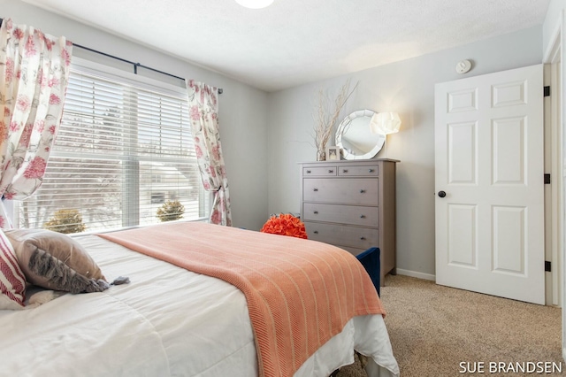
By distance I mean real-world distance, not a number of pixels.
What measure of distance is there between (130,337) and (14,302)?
42cm

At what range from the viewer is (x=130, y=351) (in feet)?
2.27

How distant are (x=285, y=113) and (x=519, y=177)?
9.48 ft

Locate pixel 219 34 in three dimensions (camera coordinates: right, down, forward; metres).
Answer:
(-0.60, -1.45, 2.71)

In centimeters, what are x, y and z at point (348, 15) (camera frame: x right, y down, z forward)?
(54, -144, 239)

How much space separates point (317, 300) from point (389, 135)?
2.70 meters

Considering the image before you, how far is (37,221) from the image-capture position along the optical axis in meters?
2.31

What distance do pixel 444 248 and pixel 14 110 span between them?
3855 mm

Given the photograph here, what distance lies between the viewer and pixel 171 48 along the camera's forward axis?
9.85 feet

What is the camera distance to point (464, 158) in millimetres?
2809

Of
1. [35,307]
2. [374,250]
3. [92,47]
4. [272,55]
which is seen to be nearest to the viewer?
[35,307]

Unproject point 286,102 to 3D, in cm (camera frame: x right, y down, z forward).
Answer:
(5, -129, 428)

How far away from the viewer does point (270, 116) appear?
14.7 feet

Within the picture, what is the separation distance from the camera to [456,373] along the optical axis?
5.31 feet

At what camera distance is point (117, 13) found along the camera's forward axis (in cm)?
237

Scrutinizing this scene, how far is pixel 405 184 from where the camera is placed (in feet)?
10.8

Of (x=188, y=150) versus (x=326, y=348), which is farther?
(x=188, y=150)

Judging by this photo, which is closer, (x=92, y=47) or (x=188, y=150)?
(x=92, y=47)

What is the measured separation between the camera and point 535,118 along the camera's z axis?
2.47m

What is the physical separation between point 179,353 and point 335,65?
337cm

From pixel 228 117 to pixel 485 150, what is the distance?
2.94m

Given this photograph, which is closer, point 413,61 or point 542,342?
point 542,342

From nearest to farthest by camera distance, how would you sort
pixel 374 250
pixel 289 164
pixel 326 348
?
pixel 326 348
pixel 374 250
pixel 289 164
